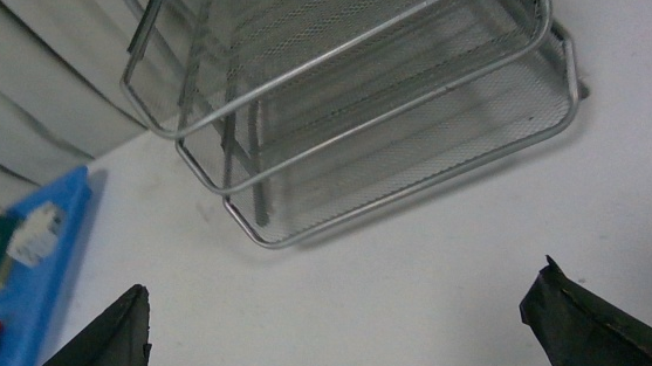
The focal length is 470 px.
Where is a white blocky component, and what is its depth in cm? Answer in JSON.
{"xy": [33, 241], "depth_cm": 60.4}
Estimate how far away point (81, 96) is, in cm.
64.1
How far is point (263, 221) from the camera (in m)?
0.44
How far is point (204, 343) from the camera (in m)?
0.39
